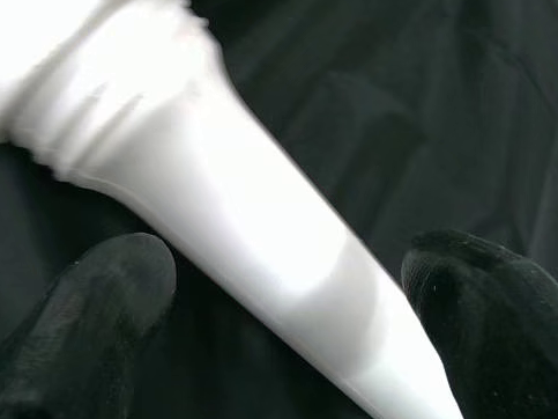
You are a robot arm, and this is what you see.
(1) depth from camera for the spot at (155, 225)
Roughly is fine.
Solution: 115 mm
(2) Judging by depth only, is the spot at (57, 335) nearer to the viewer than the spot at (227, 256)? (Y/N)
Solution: Y
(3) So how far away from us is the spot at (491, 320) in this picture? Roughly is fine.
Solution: 72 mm
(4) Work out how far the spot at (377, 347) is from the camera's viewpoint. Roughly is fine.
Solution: 137 mm
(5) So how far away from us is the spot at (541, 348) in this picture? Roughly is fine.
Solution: 63 mm
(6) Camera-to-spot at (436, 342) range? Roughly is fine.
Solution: 88 mm
